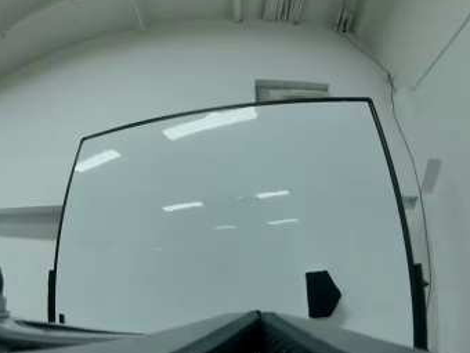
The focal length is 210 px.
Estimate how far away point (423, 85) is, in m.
0.965
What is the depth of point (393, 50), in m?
1.134
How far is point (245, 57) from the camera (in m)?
1.205
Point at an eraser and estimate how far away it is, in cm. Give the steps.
Pixel: (324, 295)
Edges: (306, 295), (341, 292)
Apparent size = sqrt((341 - 306)**2 + (295 - 292)**2) = 35 px
True size ~ 8.2 cm
Depth = focal length * true size / apparent size = 210 * 8.2 / 35 = 49.2 cm
